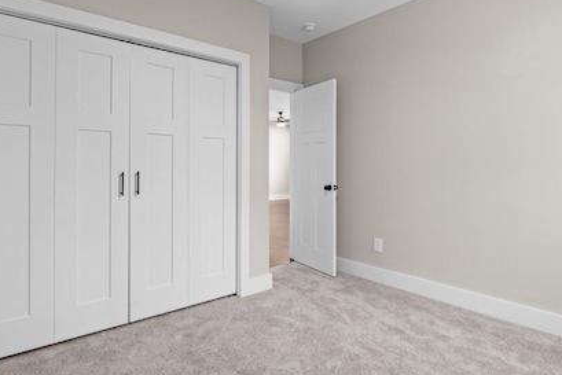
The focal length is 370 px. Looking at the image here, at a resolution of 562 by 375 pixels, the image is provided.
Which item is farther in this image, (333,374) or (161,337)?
(161,337)

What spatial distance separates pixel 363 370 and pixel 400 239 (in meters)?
1.63

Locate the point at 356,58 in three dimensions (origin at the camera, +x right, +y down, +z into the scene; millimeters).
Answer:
(795, -1372, 3788)

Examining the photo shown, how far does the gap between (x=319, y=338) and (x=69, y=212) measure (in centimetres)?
183

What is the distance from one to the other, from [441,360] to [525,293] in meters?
1.01

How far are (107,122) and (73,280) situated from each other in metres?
1.06

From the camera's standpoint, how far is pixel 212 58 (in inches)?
118

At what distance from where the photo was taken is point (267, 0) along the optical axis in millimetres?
3225

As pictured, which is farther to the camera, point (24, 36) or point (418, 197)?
point (418, 197)

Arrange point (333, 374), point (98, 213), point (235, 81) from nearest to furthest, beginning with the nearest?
point (333, 374), point (98, 213), point (235, 81)

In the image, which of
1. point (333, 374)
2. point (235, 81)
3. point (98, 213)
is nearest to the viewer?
point (333, 374)

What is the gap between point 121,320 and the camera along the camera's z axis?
2631 millimetres

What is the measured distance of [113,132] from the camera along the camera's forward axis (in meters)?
2.50

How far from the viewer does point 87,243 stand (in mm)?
2448

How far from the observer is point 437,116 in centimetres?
317

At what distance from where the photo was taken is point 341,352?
7.58ft

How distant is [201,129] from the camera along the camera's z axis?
2.97 metres

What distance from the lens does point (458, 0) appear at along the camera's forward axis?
2.95 metres

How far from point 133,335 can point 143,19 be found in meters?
2.22

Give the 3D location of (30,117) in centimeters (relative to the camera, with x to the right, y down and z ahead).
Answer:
(-151, -43, 216)

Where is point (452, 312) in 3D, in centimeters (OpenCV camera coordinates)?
(135, 97, 297)

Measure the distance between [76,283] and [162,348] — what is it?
28.0 inches

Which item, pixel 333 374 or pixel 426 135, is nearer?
pixel 333 374
